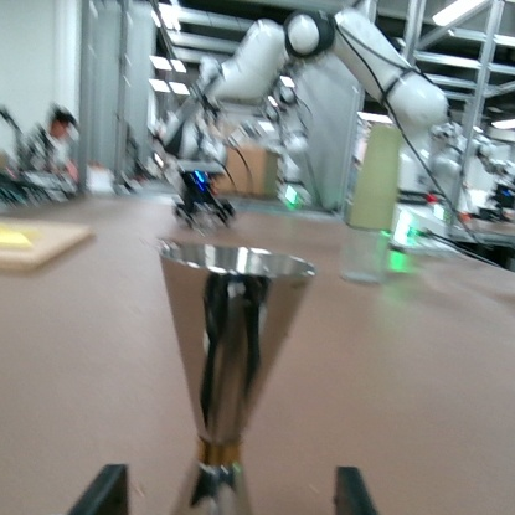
the jigger located at x=235, y=297 sideways correction (cm) ... 0.2 to the right
